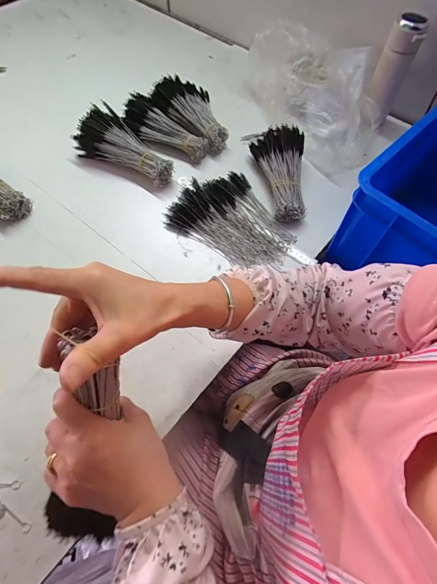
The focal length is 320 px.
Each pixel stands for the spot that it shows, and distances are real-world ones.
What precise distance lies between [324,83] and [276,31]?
0.578 feet

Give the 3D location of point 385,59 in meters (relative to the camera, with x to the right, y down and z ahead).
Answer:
(0.340, -0.472, 0.650)

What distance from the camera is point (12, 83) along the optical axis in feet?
2.73

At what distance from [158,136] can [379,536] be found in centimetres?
73.4

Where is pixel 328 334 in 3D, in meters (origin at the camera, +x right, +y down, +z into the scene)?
(0.124, 0.048, 0.360)

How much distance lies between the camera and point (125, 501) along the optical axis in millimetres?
266

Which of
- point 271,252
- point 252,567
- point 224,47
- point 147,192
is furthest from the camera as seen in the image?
point 224,47

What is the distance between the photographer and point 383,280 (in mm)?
296

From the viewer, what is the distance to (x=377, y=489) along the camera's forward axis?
204 mm

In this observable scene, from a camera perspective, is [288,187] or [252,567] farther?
[288,187]

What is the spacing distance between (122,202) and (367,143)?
561 millimetres

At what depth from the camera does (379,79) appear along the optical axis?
685 mm

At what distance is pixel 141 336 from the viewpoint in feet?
0.81

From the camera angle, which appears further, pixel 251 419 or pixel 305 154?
pixel 305 154

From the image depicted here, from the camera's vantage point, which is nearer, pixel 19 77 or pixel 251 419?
pixel 251 419

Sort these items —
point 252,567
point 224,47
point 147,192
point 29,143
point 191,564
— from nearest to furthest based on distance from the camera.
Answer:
point 191,564
point 252,567
point 147,192
point 29,143
point 224,47

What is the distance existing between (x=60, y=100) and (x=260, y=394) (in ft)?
2.83

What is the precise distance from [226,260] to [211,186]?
15.6cm

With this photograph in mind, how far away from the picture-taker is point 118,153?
0.66m

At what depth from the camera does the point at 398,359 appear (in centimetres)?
26.5

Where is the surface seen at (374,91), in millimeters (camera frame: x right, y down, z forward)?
(348, -446, 710)

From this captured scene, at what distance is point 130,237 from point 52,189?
20.2 cm

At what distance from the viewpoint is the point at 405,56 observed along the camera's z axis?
0.63 m
